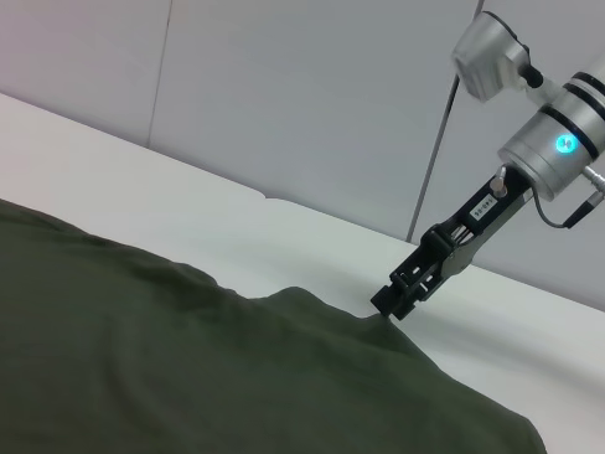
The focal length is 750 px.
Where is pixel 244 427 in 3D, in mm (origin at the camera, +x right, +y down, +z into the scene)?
(-35, 120, 452)

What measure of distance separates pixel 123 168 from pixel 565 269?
0.519 meters

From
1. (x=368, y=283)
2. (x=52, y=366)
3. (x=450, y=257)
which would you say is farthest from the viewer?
(x=368, y=283)

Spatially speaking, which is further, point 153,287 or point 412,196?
point 412,196

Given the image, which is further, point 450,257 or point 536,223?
point 536,223

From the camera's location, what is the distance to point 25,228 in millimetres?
652

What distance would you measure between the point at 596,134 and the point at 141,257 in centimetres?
37.4

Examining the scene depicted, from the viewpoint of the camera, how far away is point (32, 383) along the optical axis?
0.444 meters

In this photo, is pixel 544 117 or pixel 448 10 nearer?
pixel 544 117

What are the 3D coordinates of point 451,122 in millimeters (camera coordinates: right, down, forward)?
(165, -116, 841)

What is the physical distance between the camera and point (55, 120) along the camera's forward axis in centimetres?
101.4

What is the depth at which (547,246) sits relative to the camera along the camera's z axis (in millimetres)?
837

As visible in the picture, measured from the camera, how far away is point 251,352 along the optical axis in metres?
0.540

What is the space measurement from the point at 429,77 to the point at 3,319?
1.729 ft

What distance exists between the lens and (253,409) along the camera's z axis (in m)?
0.472

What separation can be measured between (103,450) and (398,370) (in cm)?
23.8

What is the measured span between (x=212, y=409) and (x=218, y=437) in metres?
0.027

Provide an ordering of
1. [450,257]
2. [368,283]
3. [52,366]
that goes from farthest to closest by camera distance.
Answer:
[368,283], [450,257], [52,366]

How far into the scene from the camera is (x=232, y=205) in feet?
2.850

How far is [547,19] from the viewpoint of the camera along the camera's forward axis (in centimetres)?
77.9

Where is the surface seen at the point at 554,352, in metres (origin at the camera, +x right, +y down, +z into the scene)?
(0.226, 0.113, 0.682)

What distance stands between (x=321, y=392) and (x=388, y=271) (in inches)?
11.37

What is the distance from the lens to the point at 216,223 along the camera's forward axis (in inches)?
31.29
